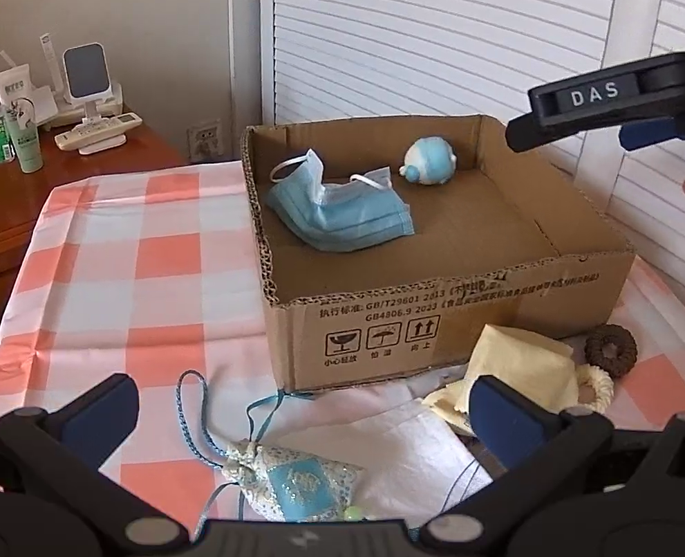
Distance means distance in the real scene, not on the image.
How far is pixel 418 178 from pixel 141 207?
273 millimetres

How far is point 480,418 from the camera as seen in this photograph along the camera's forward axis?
5.12 inches

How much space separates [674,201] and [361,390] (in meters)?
0.395

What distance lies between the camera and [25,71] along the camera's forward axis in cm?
56.0

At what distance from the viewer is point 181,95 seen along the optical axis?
3.349 ft

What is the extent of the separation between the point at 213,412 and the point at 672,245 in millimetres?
487

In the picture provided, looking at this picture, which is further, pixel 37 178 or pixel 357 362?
pixel 37 178

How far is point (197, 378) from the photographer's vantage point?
1.056 ft

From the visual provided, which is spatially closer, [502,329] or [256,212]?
[502,329]

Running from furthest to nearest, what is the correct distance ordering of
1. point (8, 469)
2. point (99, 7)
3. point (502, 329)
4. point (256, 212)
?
point (99, 7) > point (256, 212) > point (502, 329) > point (8, 469)

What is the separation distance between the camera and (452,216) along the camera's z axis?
45.7 cm

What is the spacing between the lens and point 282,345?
284 mm

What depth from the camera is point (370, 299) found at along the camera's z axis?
27.7 cm

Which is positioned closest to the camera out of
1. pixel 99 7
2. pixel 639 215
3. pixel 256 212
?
pixel 256 212

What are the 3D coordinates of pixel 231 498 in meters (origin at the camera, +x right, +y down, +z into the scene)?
(-0.059, 0.122, 0.261)

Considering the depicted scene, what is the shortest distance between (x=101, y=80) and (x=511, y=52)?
0.583m

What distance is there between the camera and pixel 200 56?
3.258ft

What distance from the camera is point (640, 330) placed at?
0.366m

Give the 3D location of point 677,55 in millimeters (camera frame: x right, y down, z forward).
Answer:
(137, -87, 160)

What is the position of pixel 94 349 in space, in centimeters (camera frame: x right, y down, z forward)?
(-17.3, 5.1, 33.0)

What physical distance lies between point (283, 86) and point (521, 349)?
90.0 cm

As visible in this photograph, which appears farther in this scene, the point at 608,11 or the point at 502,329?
the point at 608,11

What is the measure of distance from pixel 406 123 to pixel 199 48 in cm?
69.2
